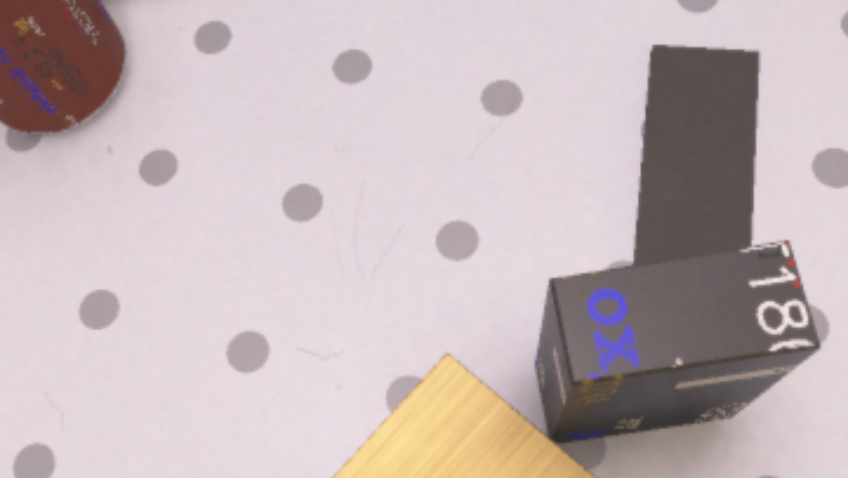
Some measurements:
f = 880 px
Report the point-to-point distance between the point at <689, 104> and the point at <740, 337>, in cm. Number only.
12
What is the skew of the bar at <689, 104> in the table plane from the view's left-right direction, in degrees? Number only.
82
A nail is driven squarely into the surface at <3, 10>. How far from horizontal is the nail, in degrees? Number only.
0
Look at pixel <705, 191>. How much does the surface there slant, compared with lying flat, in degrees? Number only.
0
